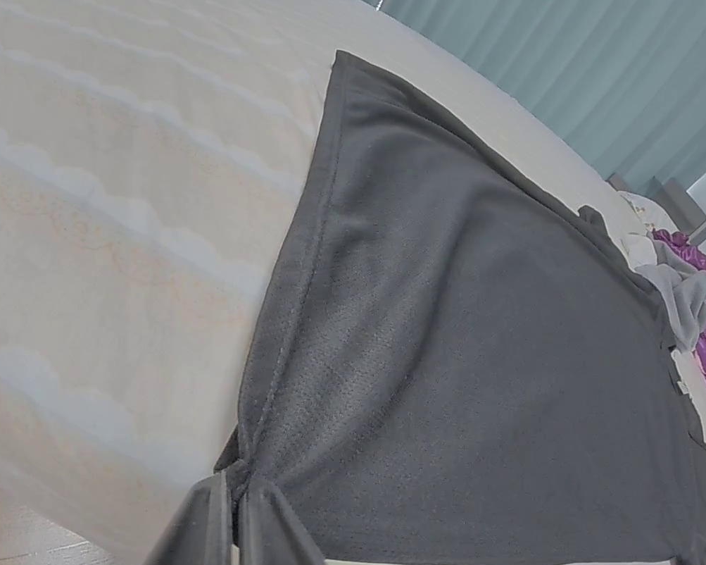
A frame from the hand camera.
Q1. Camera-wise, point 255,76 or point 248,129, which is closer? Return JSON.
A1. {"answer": "point 248,129"}

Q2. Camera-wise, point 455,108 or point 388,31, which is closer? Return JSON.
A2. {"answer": "point 455,108"}

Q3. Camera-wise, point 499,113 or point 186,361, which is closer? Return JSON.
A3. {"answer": "point 186,361"}

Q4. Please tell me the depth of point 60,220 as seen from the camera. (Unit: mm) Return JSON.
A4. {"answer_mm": 110}

